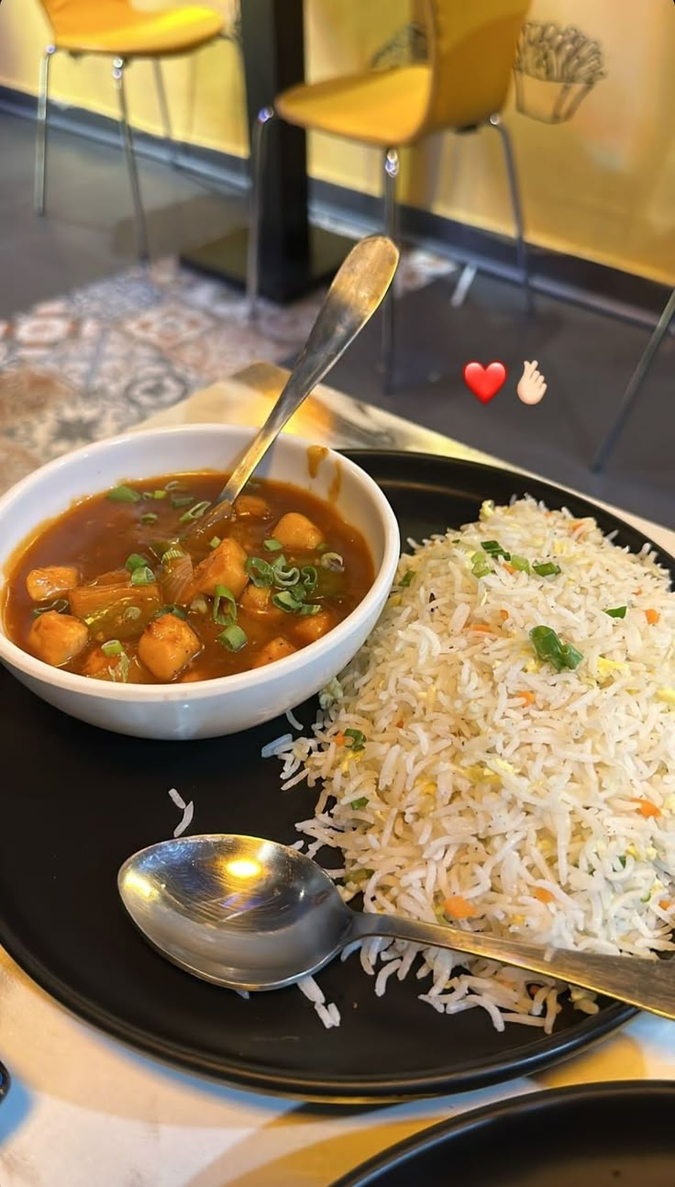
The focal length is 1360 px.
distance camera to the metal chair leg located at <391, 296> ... 8.5 feet
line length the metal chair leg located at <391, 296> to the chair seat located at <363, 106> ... 1.2 feet
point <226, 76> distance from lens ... 11.4 feet
